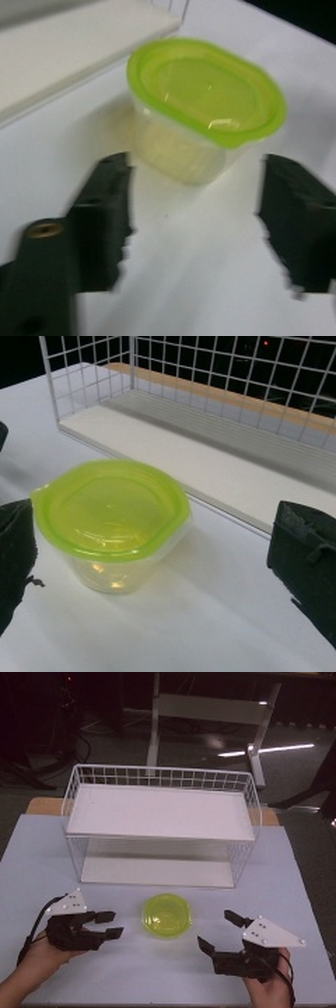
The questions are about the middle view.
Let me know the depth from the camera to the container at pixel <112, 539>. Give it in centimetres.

19.1 centimetres

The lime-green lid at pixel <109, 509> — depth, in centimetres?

21.5 centimetres

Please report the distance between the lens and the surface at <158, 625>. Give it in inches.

8.3 inches

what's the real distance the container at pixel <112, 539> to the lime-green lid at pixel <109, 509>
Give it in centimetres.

3.1 centimetres

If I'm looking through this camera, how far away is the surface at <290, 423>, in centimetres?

44.8 centimetres

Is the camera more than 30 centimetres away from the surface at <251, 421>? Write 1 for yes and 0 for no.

1

